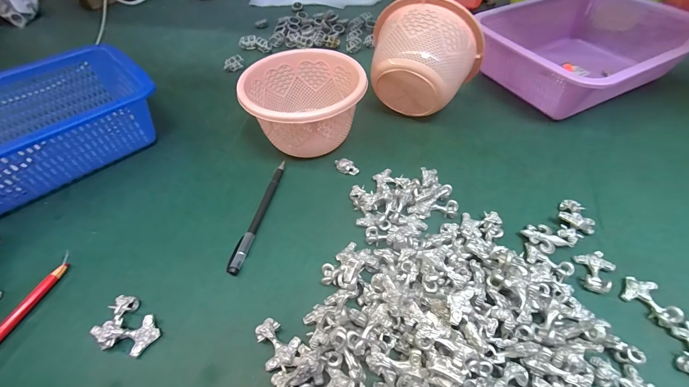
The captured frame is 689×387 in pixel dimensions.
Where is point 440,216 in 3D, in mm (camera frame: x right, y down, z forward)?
(104, 25, 332)

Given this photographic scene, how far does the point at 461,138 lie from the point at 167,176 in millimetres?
381

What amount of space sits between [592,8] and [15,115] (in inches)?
35.43

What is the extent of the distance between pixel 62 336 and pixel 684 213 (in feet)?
2.006

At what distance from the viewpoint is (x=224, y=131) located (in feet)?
1.457

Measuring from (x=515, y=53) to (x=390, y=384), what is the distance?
0.442 meters

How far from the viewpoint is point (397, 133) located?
42.9 cm

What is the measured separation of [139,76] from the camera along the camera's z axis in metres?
0.381

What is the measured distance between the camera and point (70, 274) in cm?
29.7

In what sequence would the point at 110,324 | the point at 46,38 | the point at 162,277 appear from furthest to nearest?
1. the point at 46,38
2. the point at 162,277
3. the point at 110,324

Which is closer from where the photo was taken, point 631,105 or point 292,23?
point 631,105

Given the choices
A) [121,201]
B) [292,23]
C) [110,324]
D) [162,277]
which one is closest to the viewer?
[110,324]

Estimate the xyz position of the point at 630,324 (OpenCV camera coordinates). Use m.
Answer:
(0.240, 0.110, 0.257)

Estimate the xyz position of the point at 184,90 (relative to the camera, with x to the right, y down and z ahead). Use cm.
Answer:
(-26.3, -16.9, 50.2)

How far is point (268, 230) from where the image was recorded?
32.8cm

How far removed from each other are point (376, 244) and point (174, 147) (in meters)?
0.309

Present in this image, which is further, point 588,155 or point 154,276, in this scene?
point 588,155

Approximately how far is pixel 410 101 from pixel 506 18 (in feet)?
0.842

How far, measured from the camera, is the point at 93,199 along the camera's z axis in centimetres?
35.7

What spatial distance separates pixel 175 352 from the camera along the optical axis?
0.252 metres

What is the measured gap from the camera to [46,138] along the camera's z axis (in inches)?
12.13

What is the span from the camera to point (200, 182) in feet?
1.231

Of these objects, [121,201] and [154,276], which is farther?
[121,201]
